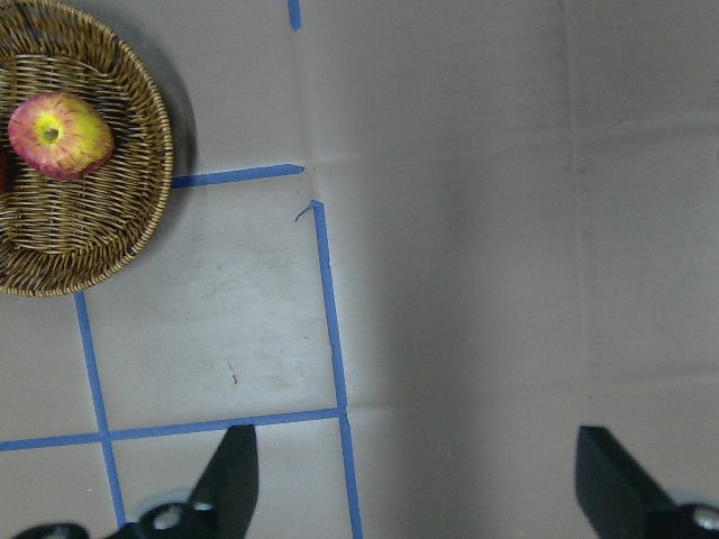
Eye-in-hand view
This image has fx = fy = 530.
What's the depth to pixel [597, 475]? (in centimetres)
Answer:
12.7
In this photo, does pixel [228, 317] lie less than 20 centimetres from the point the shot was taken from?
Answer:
No
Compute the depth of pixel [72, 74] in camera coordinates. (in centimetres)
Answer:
46.1
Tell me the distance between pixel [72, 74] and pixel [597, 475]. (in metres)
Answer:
0.512
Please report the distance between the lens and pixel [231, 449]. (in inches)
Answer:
5.1
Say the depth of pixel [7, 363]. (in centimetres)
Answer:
50.4
